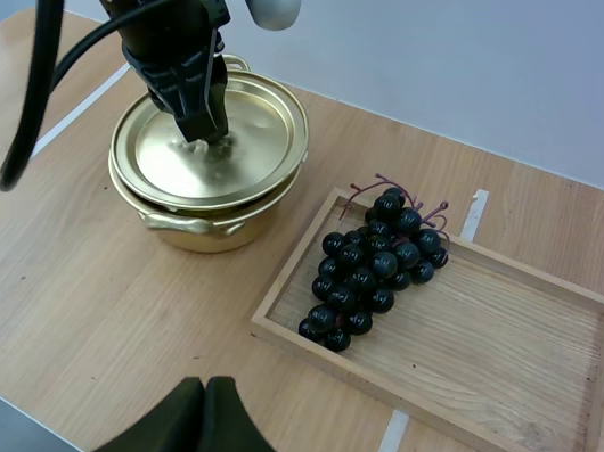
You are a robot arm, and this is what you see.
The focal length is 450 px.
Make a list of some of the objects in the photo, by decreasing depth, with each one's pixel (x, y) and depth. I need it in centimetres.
1. gold metal pot: [234, 228]; 35.4 cm
2. black grape bunch: [397, 247]; 35.2 cm

